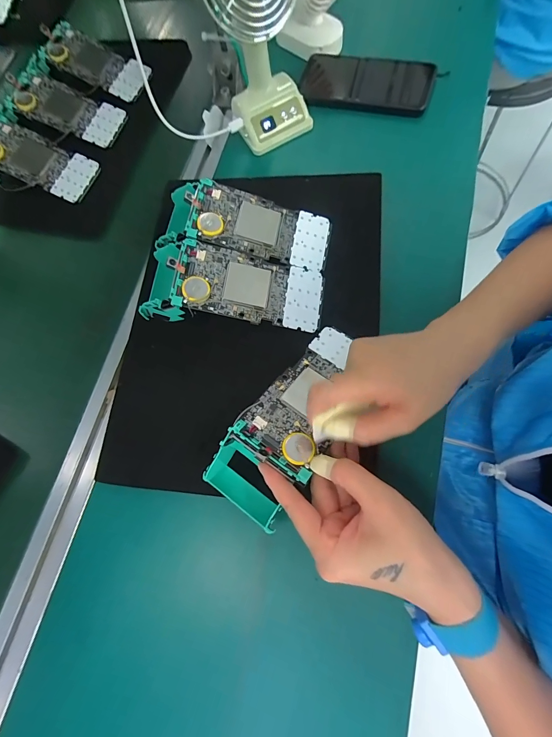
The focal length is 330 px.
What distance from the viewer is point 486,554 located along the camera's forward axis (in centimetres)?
29.2

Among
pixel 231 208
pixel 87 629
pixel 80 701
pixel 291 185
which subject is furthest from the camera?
pixel 87 629

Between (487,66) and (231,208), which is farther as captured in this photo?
(487,66)

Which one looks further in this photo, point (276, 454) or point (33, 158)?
point (33, 158)

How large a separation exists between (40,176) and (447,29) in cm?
80.3

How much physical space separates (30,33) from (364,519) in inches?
35.00

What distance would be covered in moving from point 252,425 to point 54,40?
62.8cm

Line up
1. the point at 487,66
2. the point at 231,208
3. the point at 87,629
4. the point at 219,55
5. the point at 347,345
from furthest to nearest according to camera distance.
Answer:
the point at 487,66
the point at 87,629
the point at 219,55
the point at 231,208
the point at 347,345

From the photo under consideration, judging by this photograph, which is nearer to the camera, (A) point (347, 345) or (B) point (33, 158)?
(A) point (347, 345)

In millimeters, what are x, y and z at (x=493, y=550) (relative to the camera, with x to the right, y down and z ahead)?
(200, 167, 291)

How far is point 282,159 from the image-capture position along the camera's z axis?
425 millimetres

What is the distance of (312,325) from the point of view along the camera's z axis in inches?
12.20

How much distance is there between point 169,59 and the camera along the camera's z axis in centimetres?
54.1

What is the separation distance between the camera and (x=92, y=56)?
47.9 centimetres

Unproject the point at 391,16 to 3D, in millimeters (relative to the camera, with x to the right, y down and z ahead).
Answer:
(224, -674, 647)

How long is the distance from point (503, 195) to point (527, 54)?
2.275ft

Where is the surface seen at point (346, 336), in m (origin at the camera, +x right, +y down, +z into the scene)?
(0.066, -0.029, 0.303)

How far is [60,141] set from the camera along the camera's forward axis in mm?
441

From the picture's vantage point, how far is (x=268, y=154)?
0.416 meters

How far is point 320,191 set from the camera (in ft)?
1.201

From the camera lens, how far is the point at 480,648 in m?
0.183

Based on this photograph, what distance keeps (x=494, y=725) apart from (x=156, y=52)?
0.873m

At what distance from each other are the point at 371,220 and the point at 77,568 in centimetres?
75.7
